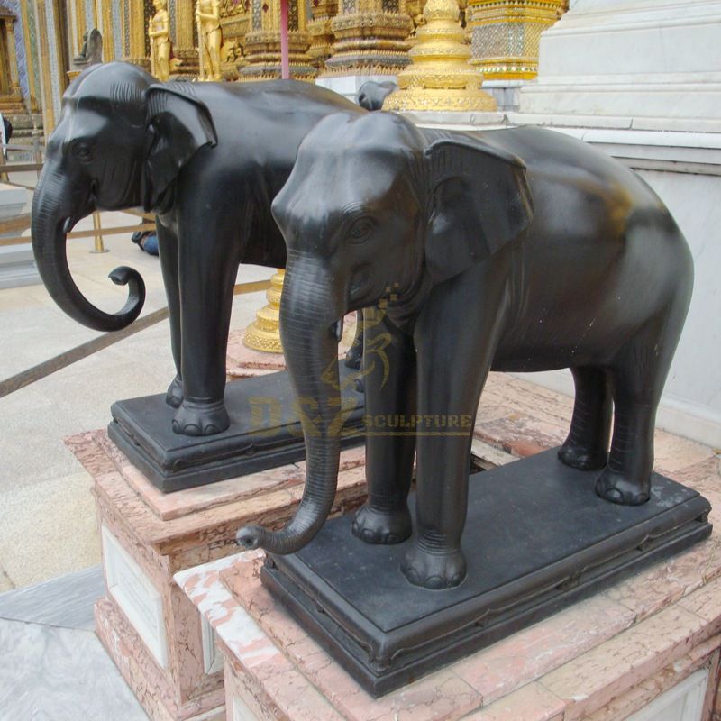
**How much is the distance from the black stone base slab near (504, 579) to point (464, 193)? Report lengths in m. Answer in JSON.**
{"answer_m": 0.83}

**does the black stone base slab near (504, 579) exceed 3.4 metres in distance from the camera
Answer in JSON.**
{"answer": false}

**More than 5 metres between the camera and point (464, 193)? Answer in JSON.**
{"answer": false}

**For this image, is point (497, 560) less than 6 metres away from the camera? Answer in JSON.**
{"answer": true}

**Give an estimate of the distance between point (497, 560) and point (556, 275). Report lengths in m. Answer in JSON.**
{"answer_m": 0.63}

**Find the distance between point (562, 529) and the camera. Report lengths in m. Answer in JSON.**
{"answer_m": 2.84}

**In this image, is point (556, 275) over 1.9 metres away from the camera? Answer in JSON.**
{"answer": true}

